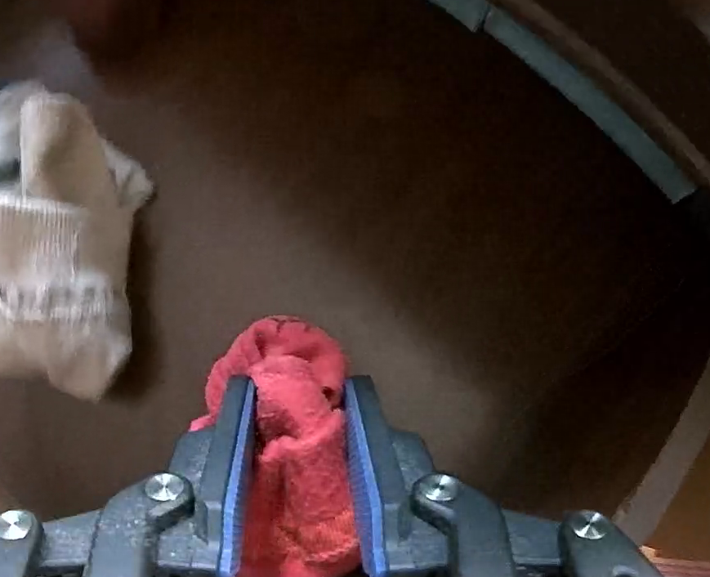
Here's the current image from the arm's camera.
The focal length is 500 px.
how far apart the spot at <363, 127> and the bright red rolled garment at pixel <302, 474>
=> 136 mm
How far away from the viewer does the bright red rolled garment at pixel <302, 474> sit?
=> 99 mm
How far is the spot at <256, 397> from the spot at <495, 541>?
=> 63 mm
By how much does the camera's distance to the spot at <363, 127> exceed its distance to the spot at <495, 541>?
=> 125 mm
Tell me how far into the scene the spot at <222, 546> sits, measured from the camera.
=> 65 mm
From where this photo was taken, how far away is the spot at <186, 492>?
=> 72 mm
which is deeper the spot at <349, 189> or the spot at <256, 397>
=> The spot at <349, 189>
Depth reading at the spot at <55, 551>?
=> 58 mm
